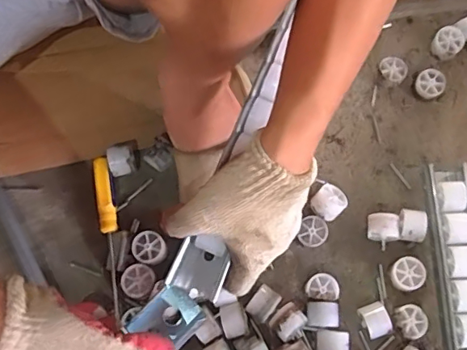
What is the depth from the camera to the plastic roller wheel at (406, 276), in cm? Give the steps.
Edges: (389, 274), (427, 274)
True size across the line of sight ≈ 4.2 cm
Apparent size = 427 − 389 = 38 px
Focal length ≈ 490 px
Depth = focal length × true size ÷ apparent size = 490 × 4.2 ÷ 38 = 54.2 cm
